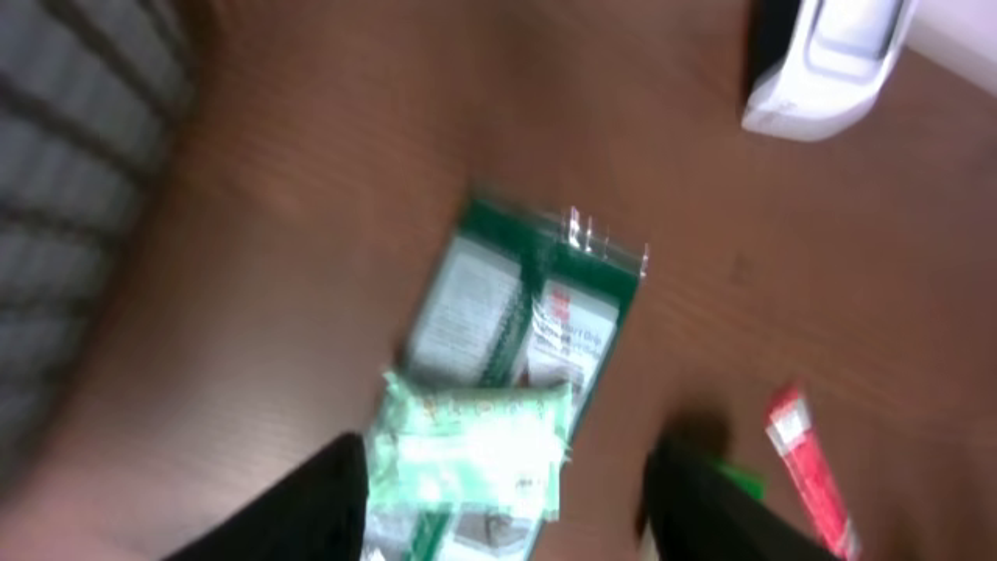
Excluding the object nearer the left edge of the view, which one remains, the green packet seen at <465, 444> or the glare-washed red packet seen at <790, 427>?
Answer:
the glare-washed red packet
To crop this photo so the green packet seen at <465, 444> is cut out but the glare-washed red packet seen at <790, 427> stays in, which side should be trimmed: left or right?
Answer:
left
